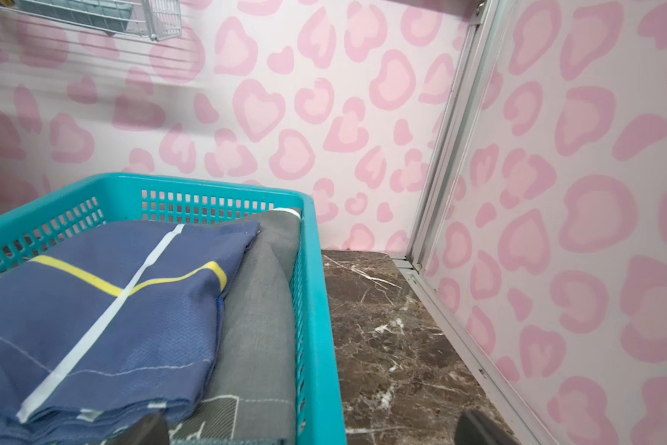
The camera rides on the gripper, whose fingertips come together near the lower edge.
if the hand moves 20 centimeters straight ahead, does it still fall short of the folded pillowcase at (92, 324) no
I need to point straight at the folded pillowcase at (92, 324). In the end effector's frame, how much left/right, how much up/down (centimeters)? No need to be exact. The gripper should go 14 centimeters left and 3 centimeters down.
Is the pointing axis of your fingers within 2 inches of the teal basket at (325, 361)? yes
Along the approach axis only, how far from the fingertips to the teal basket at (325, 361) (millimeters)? Estimated 57 millimeters.
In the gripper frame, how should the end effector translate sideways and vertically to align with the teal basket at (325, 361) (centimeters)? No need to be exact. The sideways and vertical offset from the gripper's axis to the teal basket at (325, 361) is 1 centimeter right and 3 centimeters down.
